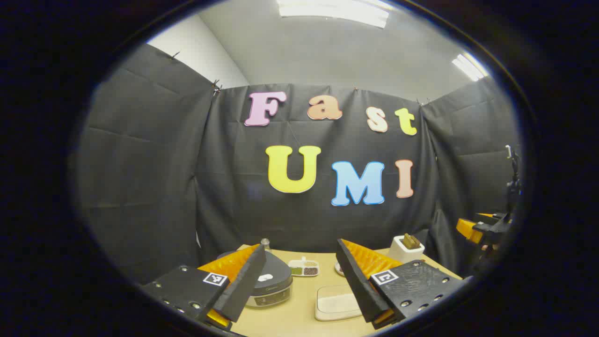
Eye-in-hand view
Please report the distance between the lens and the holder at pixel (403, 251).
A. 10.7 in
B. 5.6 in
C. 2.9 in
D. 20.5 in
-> D
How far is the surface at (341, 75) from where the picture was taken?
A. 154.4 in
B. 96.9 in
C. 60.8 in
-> B
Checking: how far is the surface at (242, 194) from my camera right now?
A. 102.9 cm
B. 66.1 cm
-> A
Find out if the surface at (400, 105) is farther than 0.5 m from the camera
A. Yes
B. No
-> A
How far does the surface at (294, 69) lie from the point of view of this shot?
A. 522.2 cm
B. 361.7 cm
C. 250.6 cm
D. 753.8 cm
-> C
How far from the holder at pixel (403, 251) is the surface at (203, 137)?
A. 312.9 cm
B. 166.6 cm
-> B
